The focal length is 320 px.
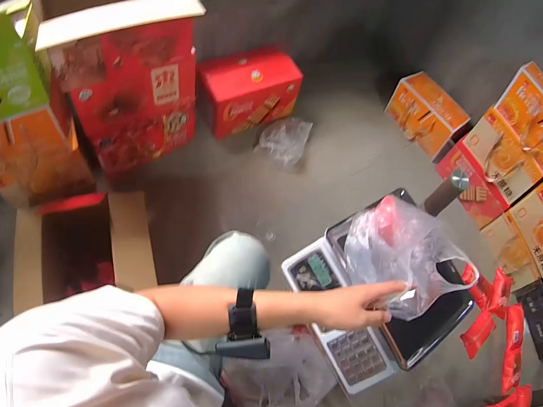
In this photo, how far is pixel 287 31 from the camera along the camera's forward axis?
1.36 metres

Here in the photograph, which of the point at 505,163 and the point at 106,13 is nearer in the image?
the point at 106,13

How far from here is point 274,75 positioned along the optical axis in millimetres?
1295

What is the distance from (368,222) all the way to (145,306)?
42.0 centimetres

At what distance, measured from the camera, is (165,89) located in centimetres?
97.8

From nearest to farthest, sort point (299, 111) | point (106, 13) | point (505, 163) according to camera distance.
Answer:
1. point (106, 13)
2. point (505, 163)
3. point (299, 111)

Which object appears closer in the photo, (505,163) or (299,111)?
(505,163)

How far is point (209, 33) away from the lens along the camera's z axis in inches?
47.44

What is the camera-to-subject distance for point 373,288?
40.7cm

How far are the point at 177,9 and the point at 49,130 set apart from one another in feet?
1.87

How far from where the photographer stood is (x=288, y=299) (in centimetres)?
40.2

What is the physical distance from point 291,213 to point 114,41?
83.2cm

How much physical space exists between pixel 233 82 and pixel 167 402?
1.18m

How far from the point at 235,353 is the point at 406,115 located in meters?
1.50

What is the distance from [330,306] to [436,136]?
134.4 cm

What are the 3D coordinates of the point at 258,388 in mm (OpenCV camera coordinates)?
(-15, 598, 891)

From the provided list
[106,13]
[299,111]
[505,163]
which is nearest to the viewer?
[106,13]

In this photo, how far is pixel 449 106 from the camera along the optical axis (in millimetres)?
1436

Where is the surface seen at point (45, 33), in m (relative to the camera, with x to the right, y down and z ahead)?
(-0.522, -0.392, 0.516)

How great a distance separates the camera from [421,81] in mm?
1468

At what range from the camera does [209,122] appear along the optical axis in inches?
53.71

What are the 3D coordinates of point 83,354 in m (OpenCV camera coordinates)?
(-0.125, 0.113, 0.176)
